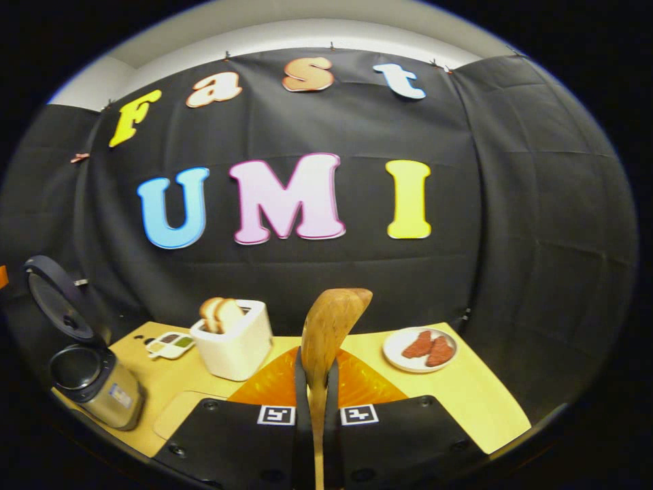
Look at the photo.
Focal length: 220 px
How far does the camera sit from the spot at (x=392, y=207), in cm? 72.2 centimetres.
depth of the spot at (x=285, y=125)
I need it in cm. 66.1 centimetres.
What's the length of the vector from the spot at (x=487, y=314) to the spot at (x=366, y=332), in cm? 54.9 centimetres.
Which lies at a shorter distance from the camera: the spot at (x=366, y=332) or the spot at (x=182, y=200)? The spot at (x=182, y=200).
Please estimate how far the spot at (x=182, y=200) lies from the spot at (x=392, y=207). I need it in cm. 75.0 centimetres.
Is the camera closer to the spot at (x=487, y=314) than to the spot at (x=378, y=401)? Nope.
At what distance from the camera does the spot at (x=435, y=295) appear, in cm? 77.7 centimetres.
